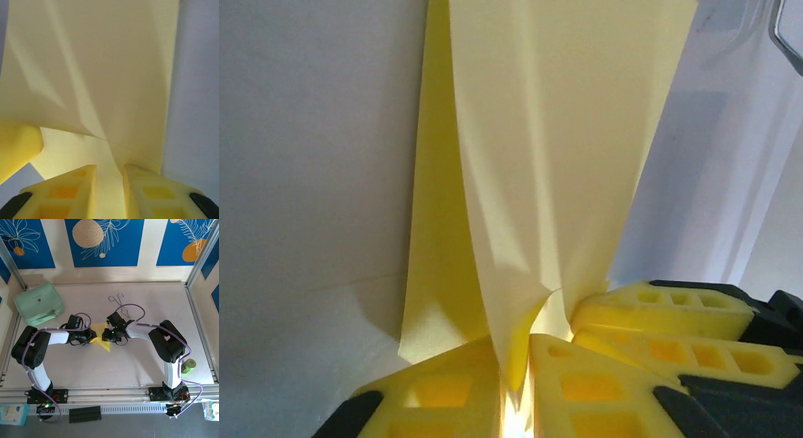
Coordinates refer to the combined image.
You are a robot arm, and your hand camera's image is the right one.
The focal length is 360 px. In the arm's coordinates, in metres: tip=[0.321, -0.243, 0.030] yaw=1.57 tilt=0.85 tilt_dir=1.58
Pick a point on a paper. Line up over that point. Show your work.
Paper: at (557, 137)
Going straight down, the gripper lands at: (517, 352)
Gap right in the picture ≈ 0.027 m
Gap up in the picture ≈ 0.049 m
Picture right, in the arm's axes = (cos(yaw), sin(yaw)) = (cos(1.57), sin(1.57)) = (0.001, 1.000)
Picture up, in the arm's axes = (-sin(yaw), cos(yaw)) = (-1.000, 0.001)
Move = gap right × picture right + gap up × picture up = 0.027 × (0.001, 1.000) + 0.049 × (-1.000, 0.001) = (-0.049, 0.027) m
Target = tip + move = (0.321, -0.243) + (-0.049, 0.027) = (0.272, -0.216) m
Length of the move = √((-0.049)² + 0.027²) = 0.056 m
Lined up to begin with (within 0.02 m)? 0.056 ≥ 0.02, so no
